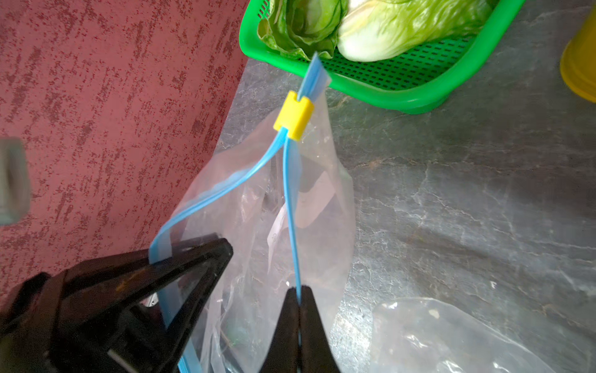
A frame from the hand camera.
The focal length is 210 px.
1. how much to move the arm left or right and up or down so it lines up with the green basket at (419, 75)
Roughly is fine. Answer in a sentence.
The end effector points straight at the green basket at (419, 75) after shifting 16 centimetres to the right and 8 centimetres up.
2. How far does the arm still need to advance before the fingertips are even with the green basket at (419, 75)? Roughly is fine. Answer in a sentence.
To be level with the green basket at (419, 75), the gripper must still advance 24 centimetres.
